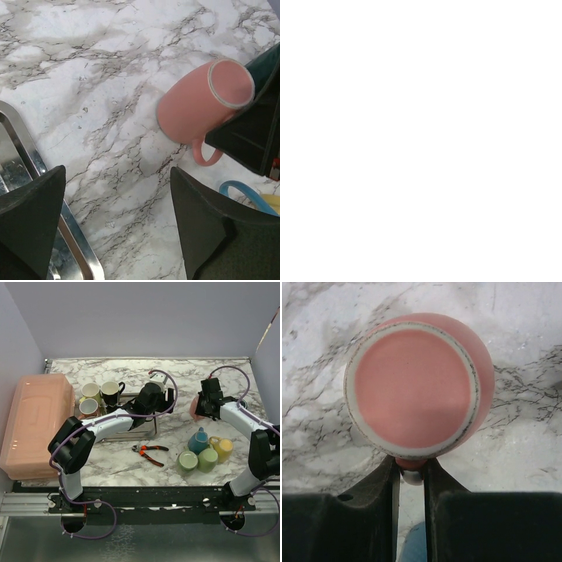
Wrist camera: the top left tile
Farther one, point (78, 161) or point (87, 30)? Point (87, 30)
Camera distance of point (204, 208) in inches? 3.4 inches
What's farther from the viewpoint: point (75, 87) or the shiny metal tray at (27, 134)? Point (75, 87)
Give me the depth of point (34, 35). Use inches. 11.6 inches
